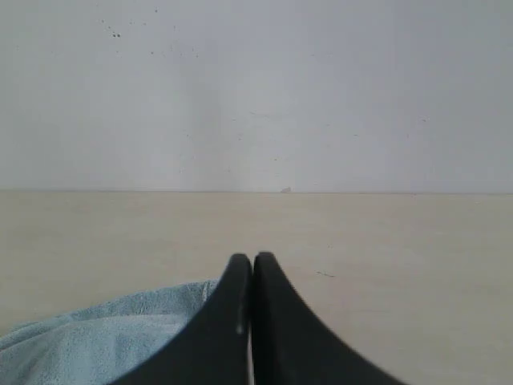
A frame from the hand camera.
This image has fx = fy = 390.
**How would the gripper need to translate, in its own coordinates, for its tips to touch the light-blue fluffy towel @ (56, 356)? Roughly is fine. Write numbers in words.**
left by nineteen centimetres / down by twenty-three centimetres / forward by twenty centimetres

